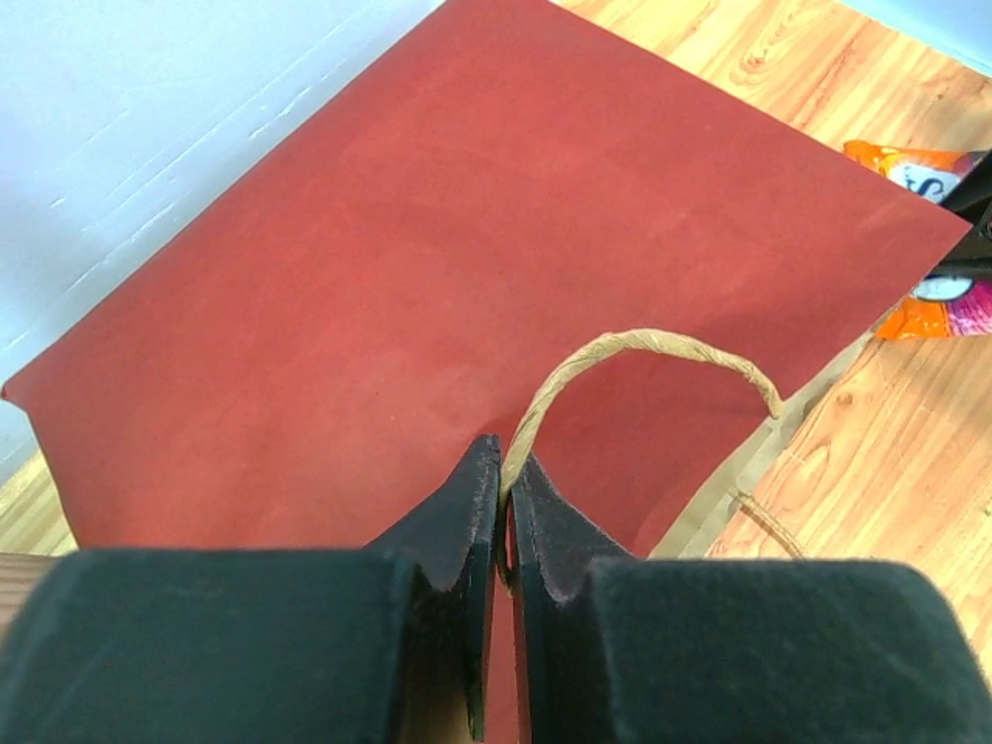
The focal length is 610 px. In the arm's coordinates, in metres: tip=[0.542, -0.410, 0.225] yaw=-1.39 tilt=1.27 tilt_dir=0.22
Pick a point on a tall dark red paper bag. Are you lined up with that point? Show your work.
Tall dark red paper bag: at (521, 189)
Going straight down, the gripper lands at: (522, 499)
Offset right in the image ≈ -0.002 m
Offset up in the image ≈ 0.128 m
Image right, in the arm's axes = (cos(yaw), sin(yaw)) = (cos(-1.39), sin(-1.39)) = (0.180, -0.984)
Image up, in the arm's axes = (-sin(yaw), cos(yaw)) = (0.984, 0.180)
Move = offset right × image right + offset up × image up = -0.002 × (0.180, -0.984) + 0.128 × (0.984, 0.180) = (0.126, 0.025) m
Goal = tip + move = (0.542, -0.410) + (0.126, 0.025) = (0.668, -0.385) m
Length of the move = √(0.126² + 0.025²) = 0.128 m
Lined up (within 0.02 m)? 0.128 ≥ 0.02, so no
